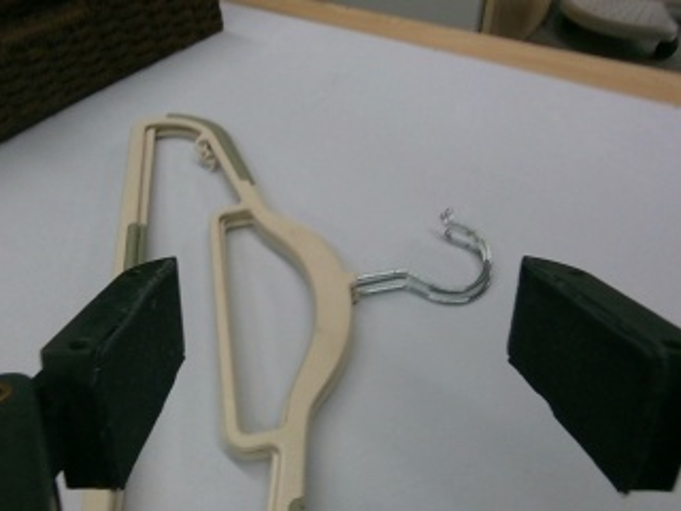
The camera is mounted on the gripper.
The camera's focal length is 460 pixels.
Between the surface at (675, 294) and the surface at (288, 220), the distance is 212 mm.
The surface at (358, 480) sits 192 mm from the camera.
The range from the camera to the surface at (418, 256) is 275 mm.
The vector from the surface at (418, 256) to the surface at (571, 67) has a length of 302 mm.
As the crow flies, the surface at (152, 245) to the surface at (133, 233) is 14 mm.
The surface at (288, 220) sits 289 mm from the camera.
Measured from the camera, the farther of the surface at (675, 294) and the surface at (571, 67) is the surface at (571, 67).
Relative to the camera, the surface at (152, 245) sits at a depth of 289 mm.
